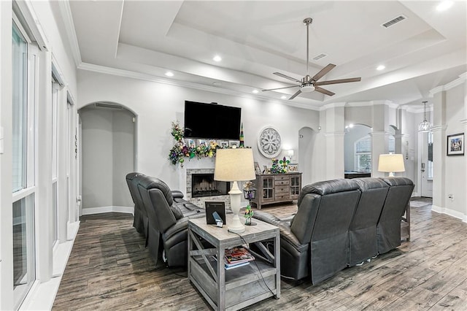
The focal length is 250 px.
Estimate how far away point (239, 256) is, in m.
2.350
